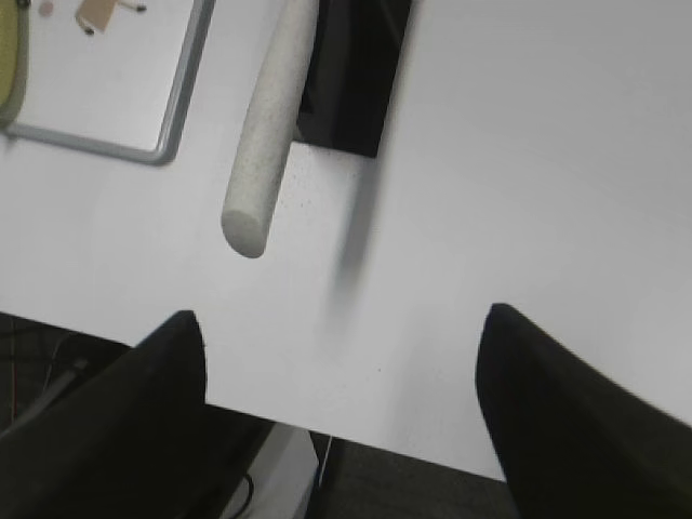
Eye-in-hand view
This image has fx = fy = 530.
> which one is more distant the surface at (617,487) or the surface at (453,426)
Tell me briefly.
Looks like the surface at (453,426).
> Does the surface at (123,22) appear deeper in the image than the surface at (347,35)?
Yes.
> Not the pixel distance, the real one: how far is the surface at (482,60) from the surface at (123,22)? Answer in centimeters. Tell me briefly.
Around 24.6 cm.
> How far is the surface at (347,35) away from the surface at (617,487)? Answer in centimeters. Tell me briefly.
Close to 28.0 cm.
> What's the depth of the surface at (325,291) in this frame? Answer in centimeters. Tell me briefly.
Around 35.2 cm.
